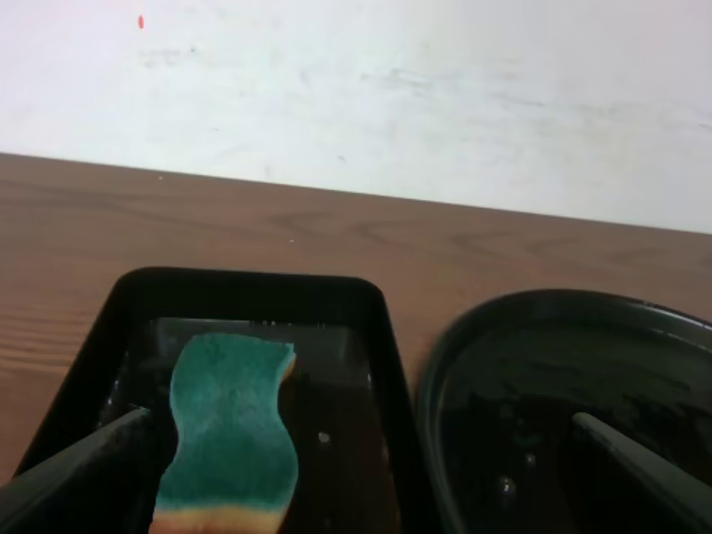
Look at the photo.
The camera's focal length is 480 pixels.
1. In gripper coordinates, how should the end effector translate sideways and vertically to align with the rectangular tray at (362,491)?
right 0.001 metres, down 0.154 metres
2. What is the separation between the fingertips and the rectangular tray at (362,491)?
0.190 metres
